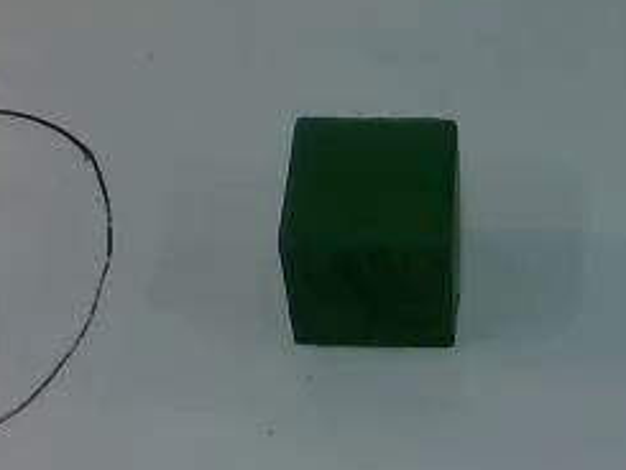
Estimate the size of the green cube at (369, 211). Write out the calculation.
Actual size: about 6.8 cm
Edges: (369, 118), (369, 346)
Size in pixels = 346 - 118 = 228 px
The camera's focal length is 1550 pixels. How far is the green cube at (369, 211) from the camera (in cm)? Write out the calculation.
Depth = focal length * actual size / size in pixels = 1550 * 6.8 / 228 = 46.2 cm
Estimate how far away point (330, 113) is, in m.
0.540
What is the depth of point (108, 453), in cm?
45.3
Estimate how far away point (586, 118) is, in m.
0.534
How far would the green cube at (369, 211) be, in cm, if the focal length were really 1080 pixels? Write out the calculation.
Depth = focal length * actual size / size in pixels = 1080 * 6.8 / 228 = 32.2 cm
